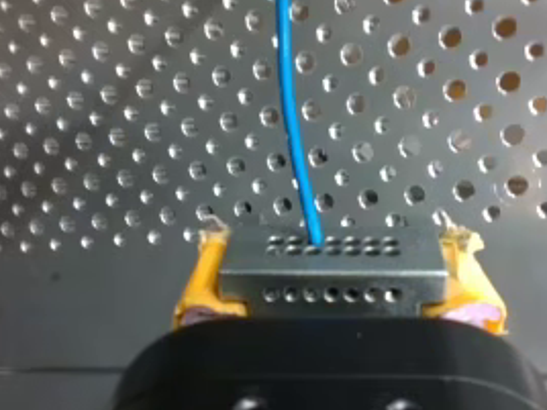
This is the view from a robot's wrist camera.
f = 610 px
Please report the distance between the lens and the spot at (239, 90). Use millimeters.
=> The camera is 279mm from the spot at (239, 90).
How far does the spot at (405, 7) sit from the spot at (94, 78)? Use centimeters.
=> 15.2cm
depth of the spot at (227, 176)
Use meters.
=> Roughly 0.286m.
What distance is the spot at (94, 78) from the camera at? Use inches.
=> Somewhere near 12.1in.
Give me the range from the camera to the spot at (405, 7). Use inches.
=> About 9.7in from the camera.
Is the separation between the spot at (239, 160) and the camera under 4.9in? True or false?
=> false
